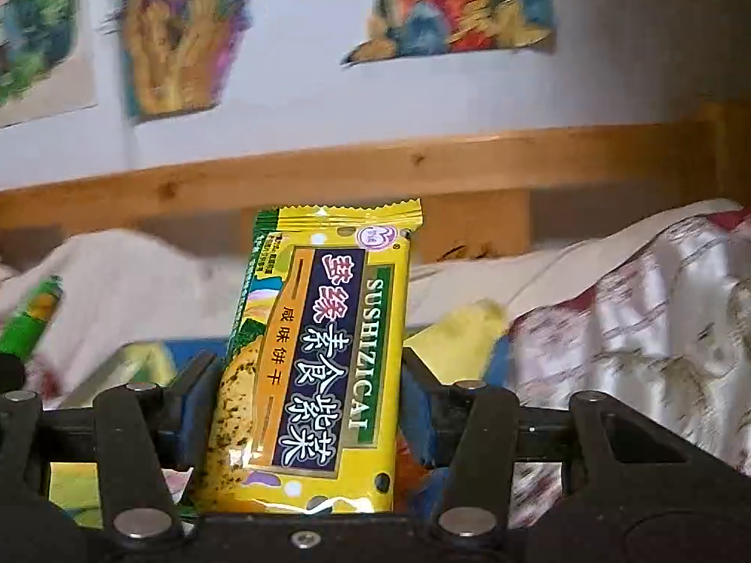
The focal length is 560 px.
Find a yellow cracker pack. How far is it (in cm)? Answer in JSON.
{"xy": [306, 412], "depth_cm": 12.3}
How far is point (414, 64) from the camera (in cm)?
58.2
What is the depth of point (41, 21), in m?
0.695
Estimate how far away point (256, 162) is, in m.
0.589
